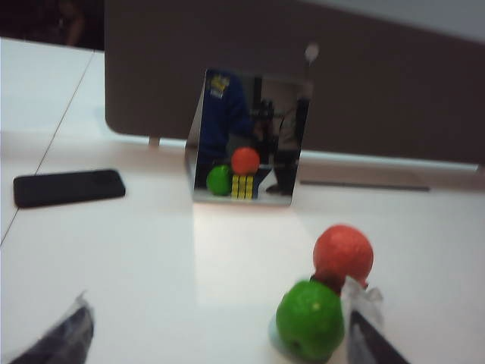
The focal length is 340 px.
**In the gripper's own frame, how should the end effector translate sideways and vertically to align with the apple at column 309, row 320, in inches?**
3 in right, 9 in down

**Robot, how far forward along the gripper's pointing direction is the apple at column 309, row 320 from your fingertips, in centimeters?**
~19 cm

